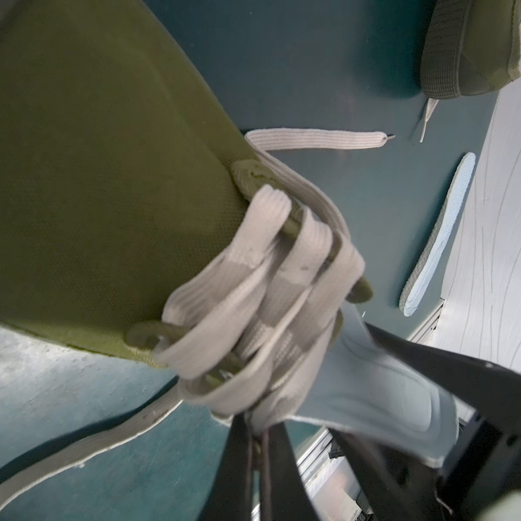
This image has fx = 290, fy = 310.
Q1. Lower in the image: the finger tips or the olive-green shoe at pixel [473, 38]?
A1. the finger tips

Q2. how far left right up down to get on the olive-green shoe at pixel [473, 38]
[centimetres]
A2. 15.8 centimeters to the right and 12.2 centimeters up

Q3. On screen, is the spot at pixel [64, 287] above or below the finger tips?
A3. above

